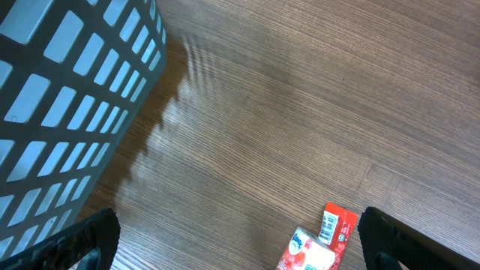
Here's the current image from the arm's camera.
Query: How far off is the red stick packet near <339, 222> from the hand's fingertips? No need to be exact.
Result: 22 cm
